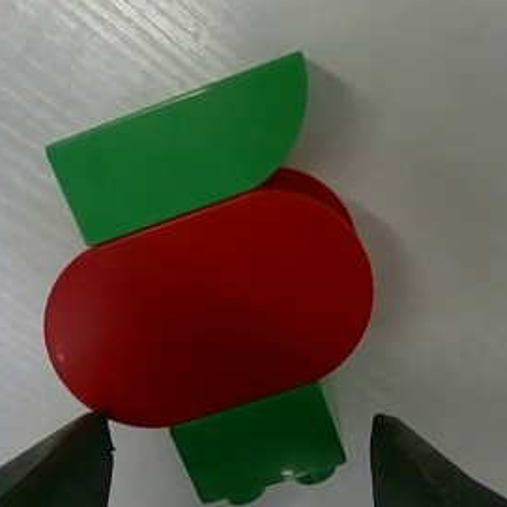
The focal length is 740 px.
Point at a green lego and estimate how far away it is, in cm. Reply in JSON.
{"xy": [202, 146], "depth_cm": 12.6}
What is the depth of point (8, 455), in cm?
18.3
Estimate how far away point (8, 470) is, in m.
0.11
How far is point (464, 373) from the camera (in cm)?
17.4
